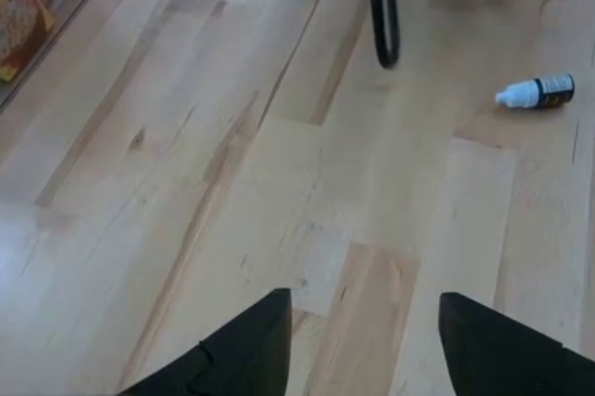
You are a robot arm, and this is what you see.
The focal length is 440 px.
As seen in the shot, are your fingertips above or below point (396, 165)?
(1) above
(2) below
(2) below
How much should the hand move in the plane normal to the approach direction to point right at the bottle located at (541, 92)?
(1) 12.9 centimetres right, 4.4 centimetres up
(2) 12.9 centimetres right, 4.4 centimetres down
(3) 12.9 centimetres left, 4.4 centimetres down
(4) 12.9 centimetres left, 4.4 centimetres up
(1) 12.9 centimetres right, 4.4 centimetres up
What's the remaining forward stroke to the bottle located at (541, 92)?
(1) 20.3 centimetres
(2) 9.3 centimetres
(1) 20.3 centimetres
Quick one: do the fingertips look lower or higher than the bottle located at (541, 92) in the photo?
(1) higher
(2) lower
(2) lower
